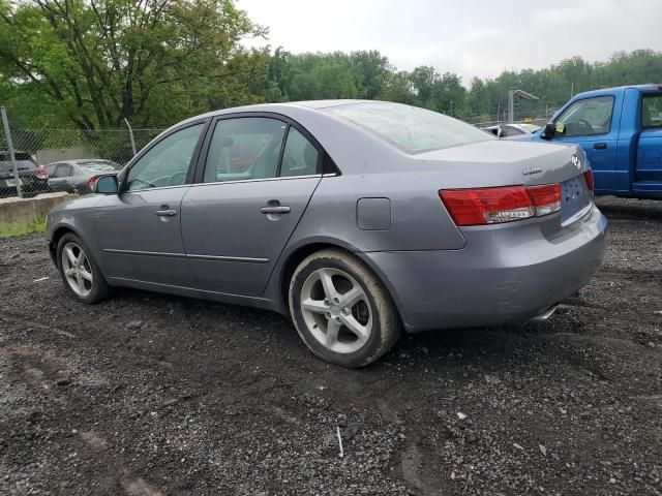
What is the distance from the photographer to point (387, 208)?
2635mm

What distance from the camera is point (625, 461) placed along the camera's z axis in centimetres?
209

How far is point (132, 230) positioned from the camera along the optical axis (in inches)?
157

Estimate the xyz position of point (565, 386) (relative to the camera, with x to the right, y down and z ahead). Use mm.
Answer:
(1203, 715, 2666)

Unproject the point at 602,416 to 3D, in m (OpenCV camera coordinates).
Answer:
(1.25, 0.78, 2.39)

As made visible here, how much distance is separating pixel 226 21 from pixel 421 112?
80.4 feet

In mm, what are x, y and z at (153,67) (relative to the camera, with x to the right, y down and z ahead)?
(-8779, -8932, 25688)

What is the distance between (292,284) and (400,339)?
0.79 metres

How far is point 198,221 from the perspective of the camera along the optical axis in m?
3.48

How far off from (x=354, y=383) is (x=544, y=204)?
1.37 meters

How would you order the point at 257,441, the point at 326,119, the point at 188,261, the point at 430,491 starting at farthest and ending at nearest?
the point at 188,261 → the point at 326,119 → the point at 257,441 → the point at 430,491

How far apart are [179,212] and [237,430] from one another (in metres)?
1.68

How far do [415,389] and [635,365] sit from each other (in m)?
1.23

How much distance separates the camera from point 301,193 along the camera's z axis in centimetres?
298

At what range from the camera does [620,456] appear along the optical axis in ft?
6.97

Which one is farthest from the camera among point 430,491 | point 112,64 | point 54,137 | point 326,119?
point 112,64

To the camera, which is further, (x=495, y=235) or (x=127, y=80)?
(x=127, y=80)

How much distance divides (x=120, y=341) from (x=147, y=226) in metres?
0.85

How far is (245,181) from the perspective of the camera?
332cm

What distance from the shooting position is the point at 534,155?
2697 mm

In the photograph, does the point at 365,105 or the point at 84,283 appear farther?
the point at 84,283

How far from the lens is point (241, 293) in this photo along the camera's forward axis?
3.41 meters

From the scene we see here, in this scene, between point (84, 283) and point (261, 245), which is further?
point (84, 283)
